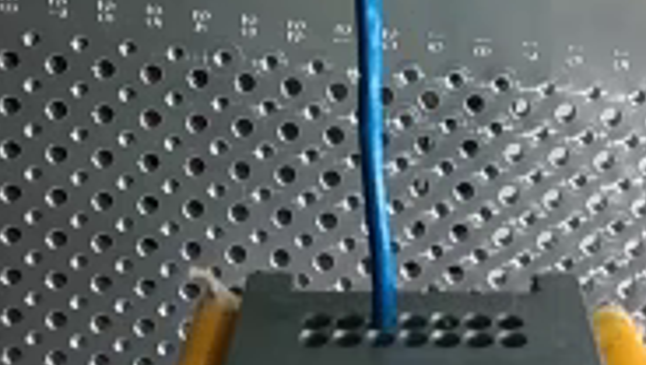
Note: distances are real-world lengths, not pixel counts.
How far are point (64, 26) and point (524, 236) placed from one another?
0.720 feet

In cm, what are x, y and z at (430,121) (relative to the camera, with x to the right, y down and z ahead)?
(4.7, -2.7, 45.8)

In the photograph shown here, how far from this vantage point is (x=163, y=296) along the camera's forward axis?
491 mm

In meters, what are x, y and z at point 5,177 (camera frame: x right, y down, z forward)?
(-0.139, -0.002, 0.478)

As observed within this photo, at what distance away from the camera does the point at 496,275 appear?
1.573 ft

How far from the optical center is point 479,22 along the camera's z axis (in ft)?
1.453

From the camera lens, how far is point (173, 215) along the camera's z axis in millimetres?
479

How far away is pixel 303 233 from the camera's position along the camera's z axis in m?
0.478

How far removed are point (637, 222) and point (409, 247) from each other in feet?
0.339

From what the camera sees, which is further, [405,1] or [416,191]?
[416,191]

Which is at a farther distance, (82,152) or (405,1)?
(82,152)

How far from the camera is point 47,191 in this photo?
479mm

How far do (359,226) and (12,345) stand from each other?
0.172 metres

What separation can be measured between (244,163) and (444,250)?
0.323 ft

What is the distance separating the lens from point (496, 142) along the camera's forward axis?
0.459 metres

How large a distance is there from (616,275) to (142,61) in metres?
0.231

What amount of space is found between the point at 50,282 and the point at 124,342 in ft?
0.143

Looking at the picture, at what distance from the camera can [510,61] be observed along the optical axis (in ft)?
1.467

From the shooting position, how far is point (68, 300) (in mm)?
495

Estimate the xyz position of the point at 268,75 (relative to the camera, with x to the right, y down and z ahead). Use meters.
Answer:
(-0.023, -0.046, 0.456)

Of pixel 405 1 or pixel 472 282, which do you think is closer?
pixel 405 1
